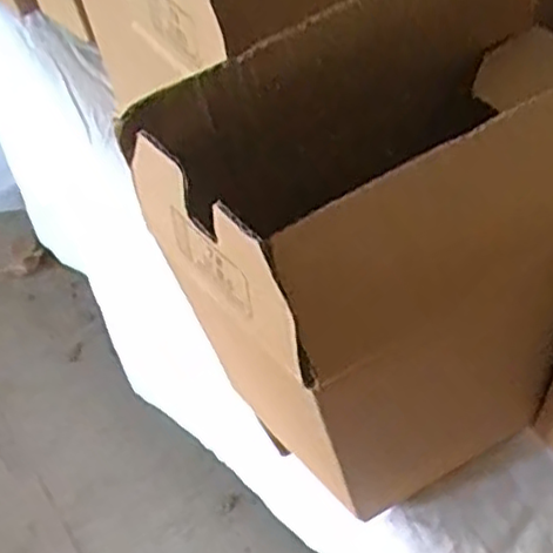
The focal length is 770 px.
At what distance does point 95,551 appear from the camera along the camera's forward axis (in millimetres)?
1086

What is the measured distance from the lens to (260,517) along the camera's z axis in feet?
3.59

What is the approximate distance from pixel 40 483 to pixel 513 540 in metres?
0.95

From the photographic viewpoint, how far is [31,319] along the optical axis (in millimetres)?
1436

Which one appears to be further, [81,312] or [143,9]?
[81,312]

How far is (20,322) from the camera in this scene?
1.45m

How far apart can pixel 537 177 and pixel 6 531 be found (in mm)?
1041

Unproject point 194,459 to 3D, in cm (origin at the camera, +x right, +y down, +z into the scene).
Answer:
(-12.6, 28.1, 116.3)

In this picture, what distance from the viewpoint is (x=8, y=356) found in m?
1.39

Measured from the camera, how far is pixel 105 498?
3.868ft

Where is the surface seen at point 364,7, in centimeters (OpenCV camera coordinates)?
(4.1, -12.2, 37.2)

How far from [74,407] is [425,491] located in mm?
960

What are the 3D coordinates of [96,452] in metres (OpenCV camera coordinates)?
(-0.288, 0.284, 1.235)

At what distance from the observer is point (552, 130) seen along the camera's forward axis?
319mm

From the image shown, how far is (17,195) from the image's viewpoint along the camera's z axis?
1.38 metres

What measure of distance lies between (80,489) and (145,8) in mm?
888

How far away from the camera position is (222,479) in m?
1.14

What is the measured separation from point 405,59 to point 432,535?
0.26m

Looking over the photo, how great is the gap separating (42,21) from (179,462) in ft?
2.09
